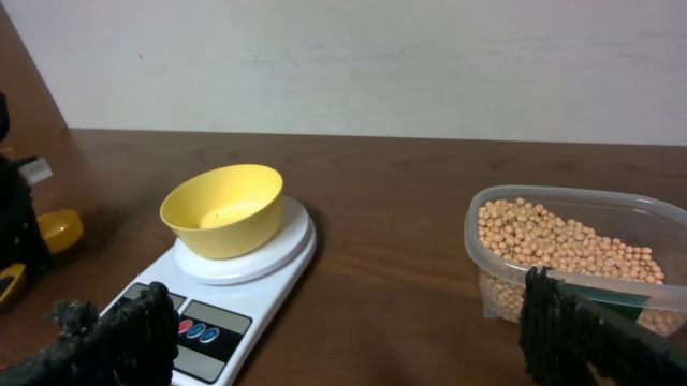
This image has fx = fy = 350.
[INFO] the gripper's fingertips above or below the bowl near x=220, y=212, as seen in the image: below
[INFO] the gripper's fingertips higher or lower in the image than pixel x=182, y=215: lower
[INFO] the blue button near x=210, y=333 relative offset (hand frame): 103 mm to the left, 146 mm down, 130 mm forward
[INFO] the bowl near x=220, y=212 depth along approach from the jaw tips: 263 mm
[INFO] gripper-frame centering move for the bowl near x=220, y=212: 132 mm to the left, 108 mm down
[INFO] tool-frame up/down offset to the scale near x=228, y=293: 139 mm down
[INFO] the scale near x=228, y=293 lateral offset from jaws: 101 mm to the left
